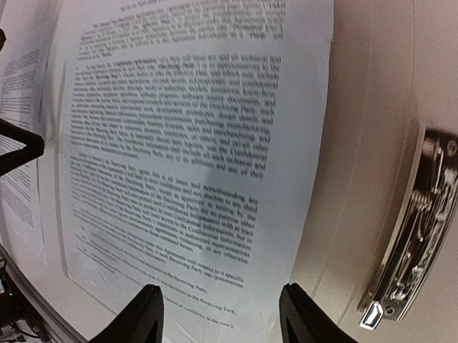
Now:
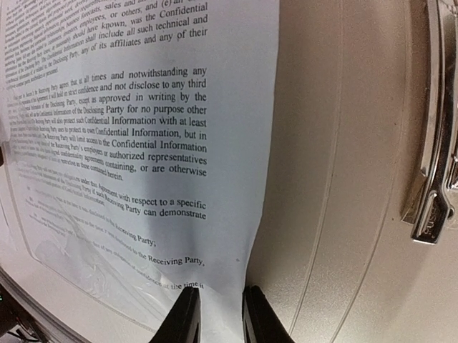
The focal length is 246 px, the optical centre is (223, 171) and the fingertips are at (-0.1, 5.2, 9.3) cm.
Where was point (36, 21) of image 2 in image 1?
[109, 98]
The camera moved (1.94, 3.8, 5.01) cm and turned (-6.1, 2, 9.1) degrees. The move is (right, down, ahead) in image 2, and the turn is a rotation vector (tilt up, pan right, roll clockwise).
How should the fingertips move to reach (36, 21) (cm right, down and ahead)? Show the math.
Match in image 1: (109, 98)
Lens distortion: too large to triangulate
Depth by eye: about 9.9 cm
Right of the camera: about -11.3 cm
Down from the camera: about -9.1 cm
Offset = (right, down, depth) - fingertips = (-11.3, -9.1, 9.9) - (-0.1, 5.2, 9.3) = (-11.2, -14.3, 0.6) cm
Is that point where the fingertips would close? no
